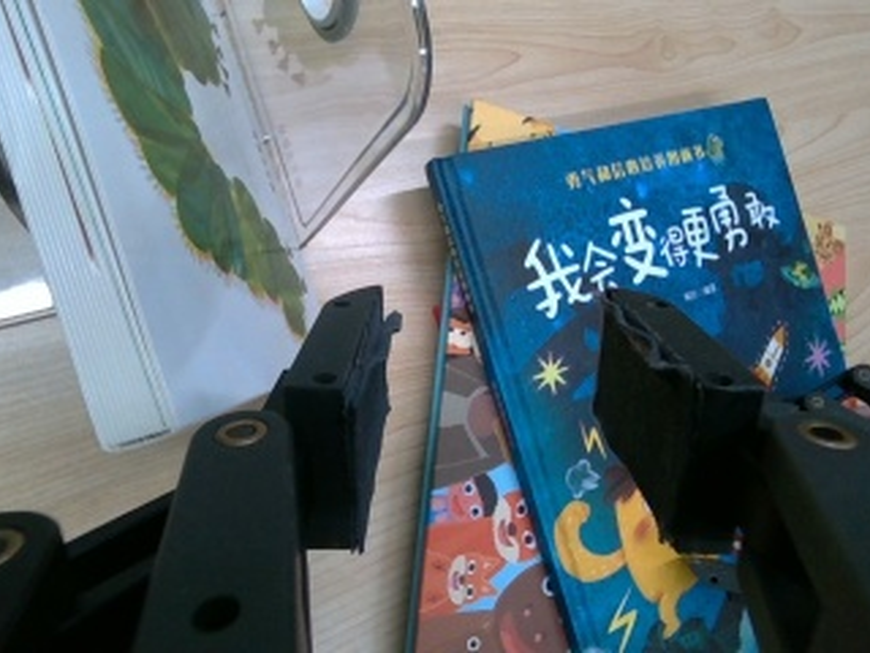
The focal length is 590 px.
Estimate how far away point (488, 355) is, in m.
0.245
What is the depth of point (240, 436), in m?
0.073
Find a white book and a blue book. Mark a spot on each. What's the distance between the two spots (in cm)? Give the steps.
White book: at (180, 186), depth ≈ 14.3 cm
Blue book: at (648, 205), depth ≈ 28.6 cm
Difference across the image ≈ 16.7 cm
Depth difference = 28.6 - 14.3 = 14.3 cm
Total distance = √(difference across the image² + depth difference²) = √(16.7² + 14.3²) = 22.0 cm
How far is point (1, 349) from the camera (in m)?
0.202
